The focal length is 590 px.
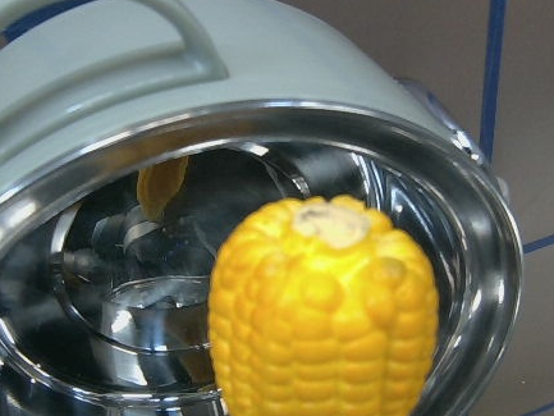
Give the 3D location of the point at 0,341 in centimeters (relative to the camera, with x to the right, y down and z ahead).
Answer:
(-12.2, 5.9, 25.7)

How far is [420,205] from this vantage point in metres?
0.23

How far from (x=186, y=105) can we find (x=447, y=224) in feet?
0.38

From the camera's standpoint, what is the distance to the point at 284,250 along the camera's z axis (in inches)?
4.47

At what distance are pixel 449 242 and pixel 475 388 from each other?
82 millimetres

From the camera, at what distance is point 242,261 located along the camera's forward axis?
117 mm

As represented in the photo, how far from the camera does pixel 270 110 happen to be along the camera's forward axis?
0.16 m

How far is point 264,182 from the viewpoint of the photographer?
0.29m

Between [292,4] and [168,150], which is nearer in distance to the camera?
[168,150]

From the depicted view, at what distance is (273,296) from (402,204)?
5.46 inches

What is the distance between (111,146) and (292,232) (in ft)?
0.19

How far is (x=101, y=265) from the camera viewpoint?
28.9 centimetres

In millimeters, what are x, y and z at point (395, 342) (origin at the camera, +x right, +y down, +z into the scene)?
(23, 26, 113)

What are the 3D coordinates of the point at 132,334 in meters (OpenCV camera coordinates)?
(-0.076, 0.067, 0.308)

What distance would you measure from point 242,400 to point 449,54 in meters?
0.26

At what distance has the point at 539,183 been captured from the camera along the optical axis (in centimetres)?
40.6

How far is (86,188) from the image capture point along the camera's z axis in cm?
15.6

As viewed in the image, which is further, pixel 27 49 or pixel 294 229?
pixel 27 49

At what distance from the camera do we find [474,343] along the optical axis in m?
0.26

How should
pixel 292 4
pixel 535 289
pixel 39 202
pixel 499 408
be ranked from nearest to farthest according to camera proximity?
pixel 39 202, pixel 292 4, pixel 535 289, pixel 499 408

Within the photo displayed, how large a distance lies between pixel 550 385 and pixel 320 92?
510 millimetres

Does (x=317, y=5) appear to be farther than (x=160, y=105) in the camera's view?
Yes

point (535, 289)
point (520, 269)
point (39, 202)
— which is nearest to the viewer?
point (39, 202)
